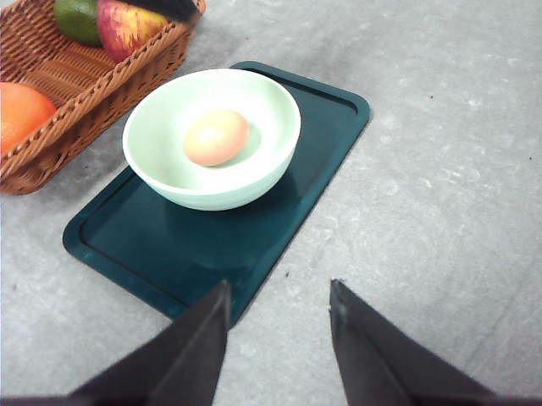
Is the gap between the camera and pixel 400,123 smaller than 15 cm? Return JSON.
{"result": false}
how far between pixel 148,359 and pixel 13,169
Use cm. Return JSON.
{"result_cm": 26.9}
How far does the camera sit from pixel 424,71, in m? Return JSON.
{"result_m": 0.411}
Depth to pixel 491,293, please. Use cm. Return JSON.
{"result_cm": 27.0}
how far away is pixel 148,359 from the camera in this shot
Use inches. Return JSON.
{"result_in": 3.1}
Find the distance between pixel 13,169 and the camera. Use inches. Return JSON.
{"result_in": 11.1}
